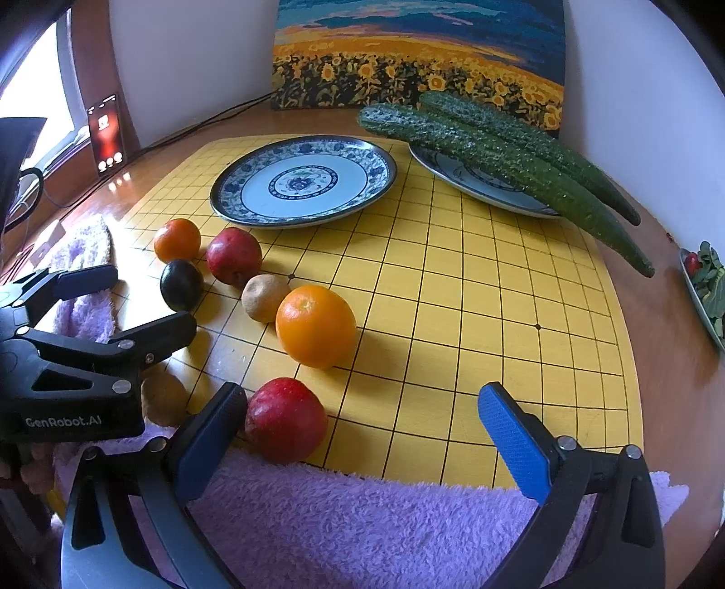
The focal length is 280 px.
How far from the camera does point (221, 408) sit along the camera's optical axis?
0.08 m

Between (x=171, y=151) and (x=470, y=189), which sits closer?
(x=470, y=189)

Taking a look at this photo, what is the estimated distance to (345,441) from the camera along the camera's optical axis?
10.3 centimetres

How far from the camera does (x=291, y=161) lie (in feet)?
0.75

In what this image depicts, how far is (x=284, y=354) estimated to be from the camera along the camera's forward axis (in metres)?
0.13

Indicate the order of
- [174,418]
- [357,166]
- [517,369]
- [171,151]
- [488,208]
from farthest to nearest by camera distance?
[171,151], [357,166], [488,208], [517,369], [174,418]

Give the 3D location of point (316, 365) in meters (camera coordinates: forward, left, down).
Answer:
(0.109, 0.018, 0.025)

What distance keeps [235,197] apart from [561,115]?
1.614 feet

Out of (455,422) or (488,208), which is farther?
(488,208)

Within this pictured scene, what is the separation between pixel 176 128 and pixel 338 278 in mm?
549

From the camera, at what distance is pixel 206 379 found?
11.6cm

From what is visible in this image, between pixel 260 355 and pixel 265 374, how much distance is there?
0.01 m

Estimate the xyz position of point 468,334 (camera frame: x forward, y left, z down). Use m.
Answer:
(0.132, -0.053, 0.015)

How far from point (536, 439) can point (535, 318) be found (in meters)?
0.10

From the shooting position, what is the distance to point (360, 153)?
226 mm

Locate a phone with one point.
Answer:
(107, 134)

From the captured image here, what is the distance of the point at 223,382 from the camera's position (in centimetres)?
11.6

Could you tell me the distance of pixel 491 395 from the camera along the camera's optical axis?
0.09m
